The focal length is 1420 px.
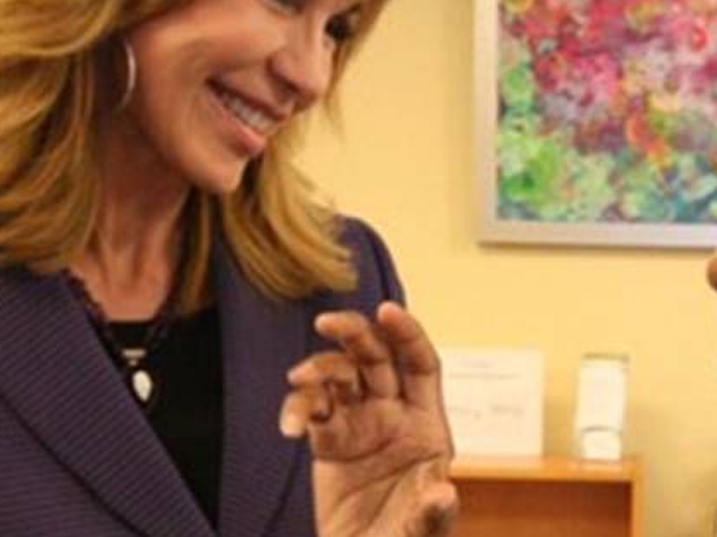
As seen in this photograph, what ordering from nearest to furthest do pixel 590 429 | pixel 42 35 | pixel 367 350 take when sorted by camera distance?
pixel 367 350 < pixel 42 35 < pixel 590 429

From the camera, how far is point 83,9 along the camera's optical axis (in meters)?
1.09

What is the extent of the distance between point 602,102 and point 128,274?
7.59ft

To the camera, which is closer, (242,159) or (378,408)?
(378,408)

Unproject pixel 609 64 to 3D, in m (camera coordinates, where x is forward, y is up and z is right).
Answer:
(3.36, 0.48, 0.59)

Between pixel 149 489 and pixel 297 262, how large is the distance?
10.6 inches

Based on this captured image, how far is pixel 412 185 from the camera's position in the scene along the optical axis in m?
3.53

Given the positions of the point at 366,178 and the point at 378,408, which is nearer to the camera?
the point at 378,408

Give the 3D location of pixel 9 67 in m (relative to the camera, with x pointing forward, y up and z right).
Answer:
(1.13, 0.14, -0.25)

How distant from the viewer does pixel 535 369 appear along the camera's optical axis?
3.32m

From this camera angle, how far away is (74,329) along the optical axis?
111 centimetres

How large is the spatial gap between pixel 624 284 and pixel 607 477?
0.54m

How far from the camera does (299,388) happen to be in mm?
916

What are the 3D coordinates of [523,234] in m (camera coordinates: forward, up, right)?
(3.44, 0.08, 0.40)

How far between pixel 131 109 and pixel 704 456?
2535 mm

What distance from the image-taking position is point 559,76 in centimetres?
338

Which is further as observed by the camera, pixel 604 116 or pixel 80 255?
pixel 604 116

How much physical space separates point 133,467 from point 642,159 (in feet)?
8.11

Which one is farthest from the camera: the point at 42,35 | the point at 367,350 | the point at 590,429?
the point at 590,429

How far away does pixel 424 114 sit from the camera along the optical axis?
351 cm

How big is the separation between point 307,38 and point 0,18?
217 millimetres

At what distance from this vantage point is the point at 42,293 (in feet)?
3.67

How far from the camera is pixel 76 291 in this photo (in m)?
1.15
